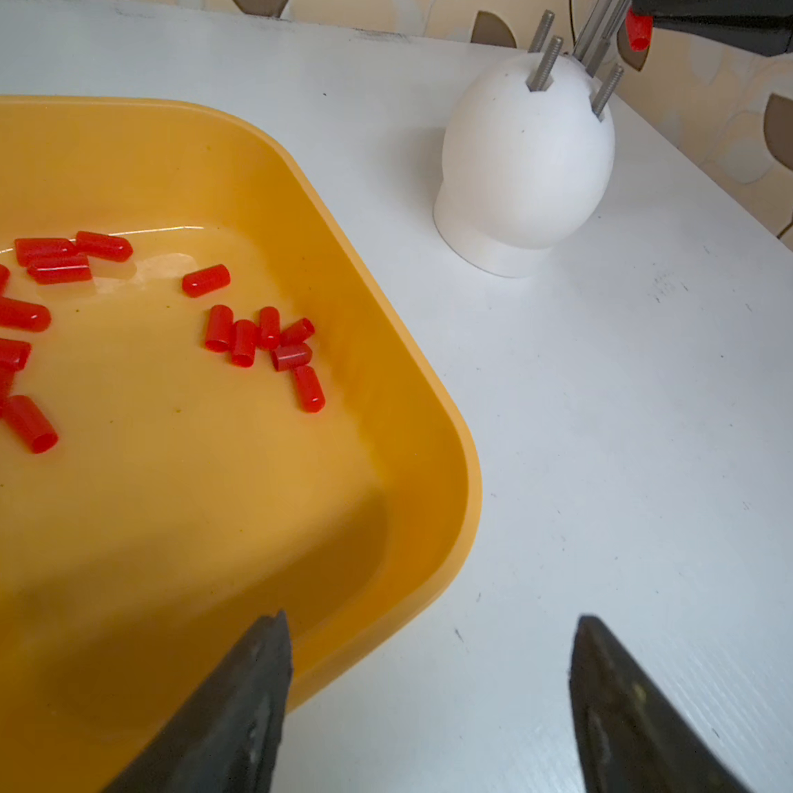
Does the yellow tray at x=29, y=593 appear on the left or right relative to the tool tip? Answer in a sentence. To line up with the yellow tray, the gripper must shift left.
What's the camera depth reading for the yellow tray? (in centimeters) Roughly is fine. Answer in a sentence. The range from the camera to the yellow tray is 16 cm.
